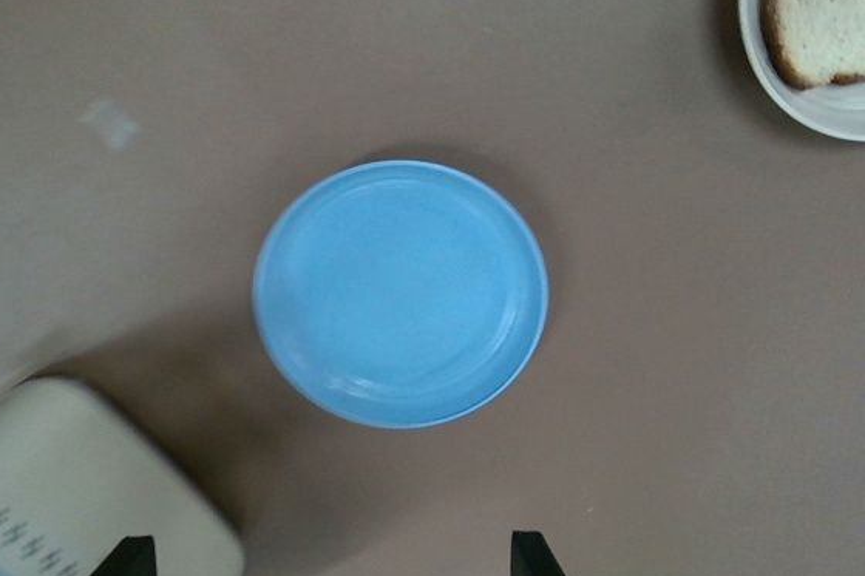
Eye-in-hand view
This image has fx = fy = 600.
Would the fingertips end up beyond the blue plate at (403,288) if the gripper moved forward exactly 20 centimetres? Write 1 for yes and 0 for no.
0

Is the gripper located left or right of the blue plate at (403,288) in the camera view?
Left

